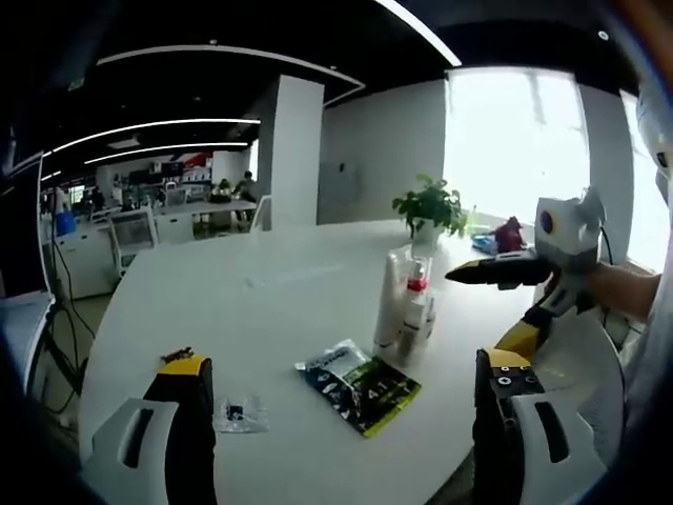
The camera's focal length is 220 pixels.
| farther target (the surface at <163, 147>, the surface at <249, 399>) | the surface at <163, 147> |
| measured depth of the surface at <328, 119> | 3.54 m |
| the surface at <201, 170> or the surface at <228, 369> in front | the surface at <228, 369> |
